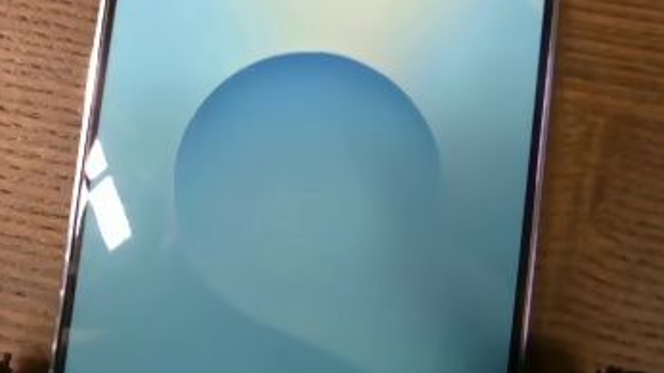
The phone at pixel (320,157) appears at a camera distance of four inches.
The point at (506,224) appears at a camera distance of four inches.
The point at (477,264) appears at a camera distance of four inches.
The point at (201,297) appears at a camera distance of four inches.
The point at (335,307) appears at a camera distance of four inches.
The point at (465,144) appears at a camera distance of four inches.
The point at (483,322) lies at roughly four inches from the camera.
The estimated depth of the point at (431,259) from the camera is four inches.
